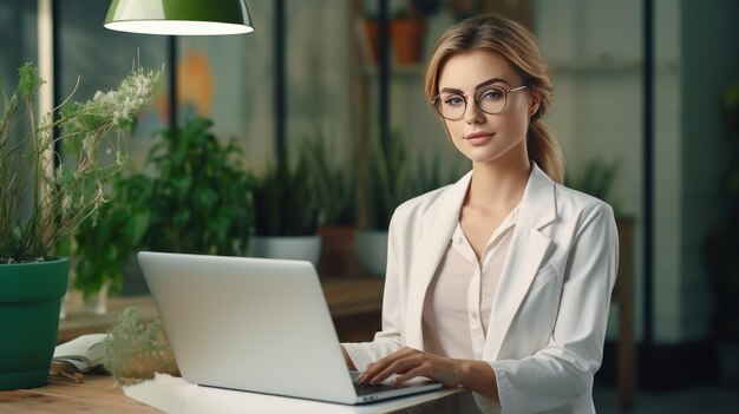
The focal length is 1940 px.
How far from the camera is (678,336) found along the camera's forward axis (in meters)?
10.2

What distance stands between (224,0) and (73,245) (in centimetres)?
295

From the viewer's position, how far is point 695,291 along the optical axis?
10.3 meters

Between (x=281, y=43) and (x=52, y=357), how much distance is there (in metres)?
6.47

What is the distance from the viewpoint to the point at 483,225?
373 centimetres

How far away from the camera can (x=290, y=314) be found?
312cm

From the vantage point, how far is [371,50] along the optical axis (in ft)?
38.2

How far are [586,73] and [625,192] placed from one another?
0.73 m

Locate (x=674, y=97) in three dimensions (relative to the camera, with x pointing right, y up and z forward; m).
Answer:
(1.57, 0.57, 10.02)

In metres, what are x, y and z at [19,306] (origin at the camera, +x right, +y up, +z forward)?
(-0.64, -0.18, 3.58)

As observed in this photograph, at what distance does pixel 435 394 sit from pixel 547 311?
1.11 feet

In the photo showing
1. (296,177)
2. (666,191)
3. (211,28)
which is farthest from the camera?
(666,191)

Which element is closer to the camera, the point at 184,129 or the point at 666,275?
the point at 184,129

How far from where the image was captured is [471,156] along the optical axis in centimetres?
360

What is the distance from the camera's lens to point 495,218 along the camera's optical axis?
3.72 metres

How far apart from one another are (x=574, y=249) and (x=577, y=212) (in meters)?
0.07

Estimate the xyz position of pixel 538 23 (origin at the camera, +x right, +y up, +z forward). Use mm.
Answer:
(947, 1029, 10864)

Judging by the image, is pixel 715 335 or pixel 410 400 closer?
pixel 410 400

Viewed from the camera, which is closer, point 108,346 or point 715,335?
point 108,346

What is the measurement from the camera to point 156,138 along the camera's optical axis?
9.70m

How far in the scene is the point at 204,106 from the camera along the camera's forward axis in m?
10.4

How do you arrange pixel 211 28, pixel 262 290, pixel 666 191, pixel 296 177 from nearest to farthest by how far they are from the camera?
pixel 262 290 < pixel 211 28 < pixel 296 177 < pixel 666 191

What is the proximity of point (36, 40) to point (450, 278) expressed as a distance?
4.71 m
